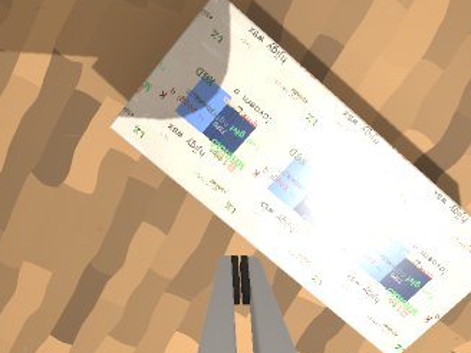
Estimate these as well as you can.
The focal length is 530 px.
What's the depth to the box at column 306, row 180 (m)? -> About 0.243 m from the camera.
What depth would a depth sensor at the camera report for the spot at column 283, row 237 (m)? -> 0.250 m.
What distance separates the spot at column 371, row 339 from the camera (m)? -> That's 0.263 m.
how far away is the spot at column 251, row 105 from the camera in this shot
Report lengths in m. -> Somewhere near 0.235 m.
